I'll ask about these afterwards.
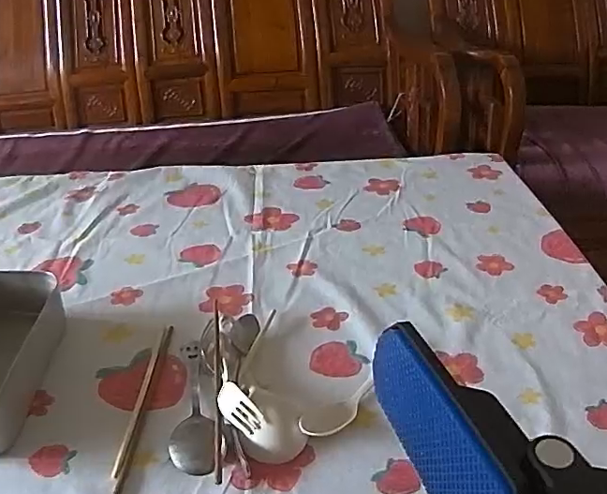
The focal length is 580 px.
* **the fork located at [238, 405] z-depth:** 425 mm
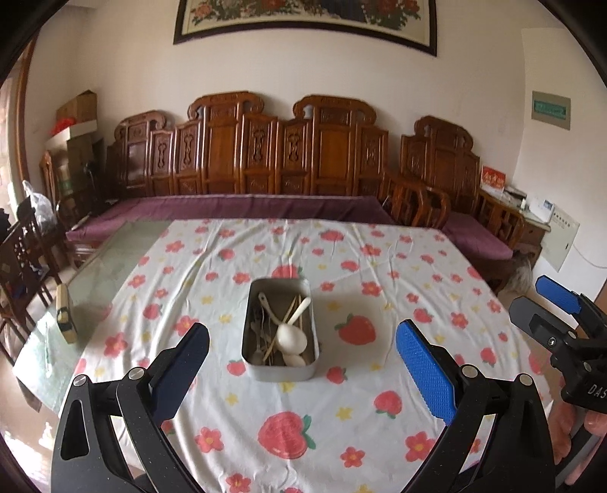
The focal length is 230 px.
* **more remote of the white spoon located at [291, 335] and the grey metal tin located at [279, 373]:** the white spoon
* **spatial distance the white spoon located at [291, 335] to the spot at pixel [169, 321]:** 265 mm
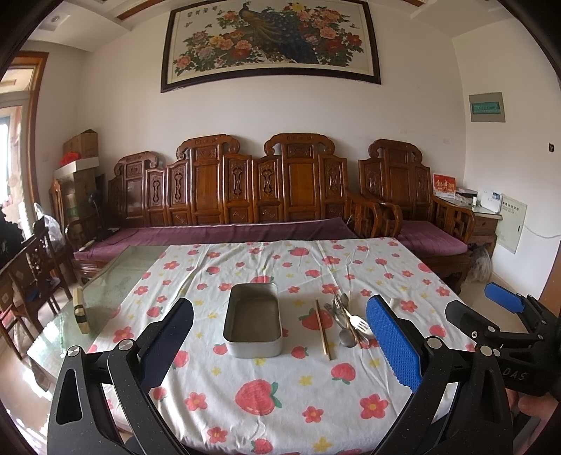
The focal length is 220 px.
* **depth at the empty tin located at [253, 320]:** 505 mm
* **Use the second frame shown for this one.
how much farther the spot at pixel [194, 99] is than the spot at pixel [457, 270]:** 533 mm
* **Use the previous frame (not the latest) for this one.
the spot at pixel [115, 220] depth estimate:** 1048 mm
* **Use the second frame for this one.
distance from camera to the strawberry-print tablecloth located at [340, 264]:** 627 mm
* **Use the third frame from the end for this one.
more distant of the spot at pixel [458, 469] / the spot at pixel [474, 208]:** the spot at pixel [474, 208]
